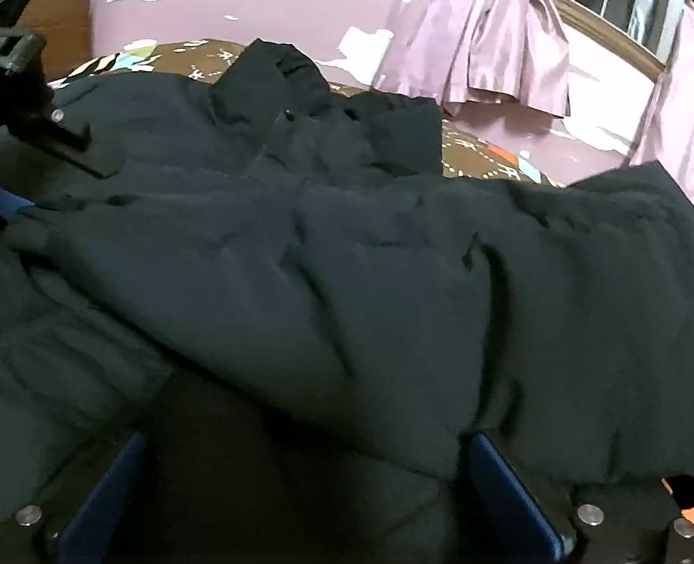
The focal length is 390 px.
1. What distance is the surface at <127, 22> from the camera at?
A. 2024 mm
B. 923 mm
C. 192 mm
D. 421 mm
B
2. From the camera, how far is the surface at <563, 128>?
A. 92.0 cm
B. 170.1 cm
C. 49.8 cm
A
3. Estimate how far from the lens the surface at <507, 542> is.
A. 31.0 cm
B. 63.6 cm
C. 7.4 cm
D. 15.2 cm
C
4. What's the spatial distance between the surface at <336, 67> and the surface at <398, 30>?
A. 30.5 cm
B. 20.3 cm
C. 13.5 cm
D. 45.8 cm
B
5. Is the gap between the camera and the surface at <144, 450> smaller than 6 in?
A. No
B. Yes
B
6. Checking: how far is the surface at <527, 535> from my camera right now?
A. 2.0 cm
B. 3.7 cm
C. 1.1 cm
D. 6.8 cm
D
